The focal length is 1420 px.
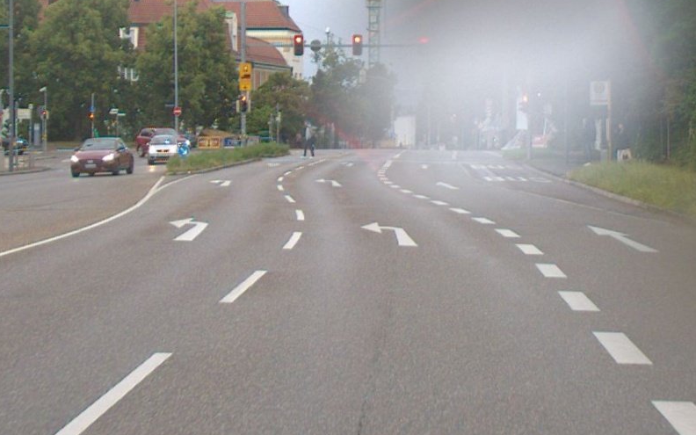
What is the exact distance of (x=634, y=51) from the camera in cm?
6137

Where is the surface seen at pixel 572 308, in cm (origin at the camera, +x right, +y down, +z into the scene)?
(206, 79, 1310)

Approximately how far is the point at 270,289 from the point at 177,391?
578 cm

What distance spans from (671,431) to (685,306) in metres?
6.01

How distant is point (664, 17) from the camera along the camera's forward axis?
53182 mm

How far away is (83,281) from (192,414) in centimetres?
687

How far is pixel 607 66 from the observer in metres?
62.0

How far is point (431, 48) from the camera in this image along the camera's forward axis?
74045mm

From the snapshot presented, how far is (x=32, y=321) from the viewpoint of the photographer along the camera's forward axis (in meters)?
11.6

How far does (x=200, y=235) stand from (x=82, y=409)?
12.9 m

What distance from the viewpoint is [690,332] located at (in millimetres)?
11589

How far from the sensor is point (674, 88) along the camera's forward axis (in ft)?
172

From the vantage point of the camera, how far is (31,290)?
1384cm

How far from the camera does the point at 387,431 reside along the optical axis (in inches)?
302

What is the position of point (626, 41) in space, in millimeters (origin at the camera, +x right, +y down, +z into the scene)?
(12129, -7285, 61434)

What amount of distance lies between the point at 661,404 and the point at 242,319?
437 centimetres

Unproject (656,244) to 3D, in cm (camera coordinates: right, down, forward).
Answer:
(445, 38, 2054)

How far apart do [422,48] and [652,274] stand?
58.4 m
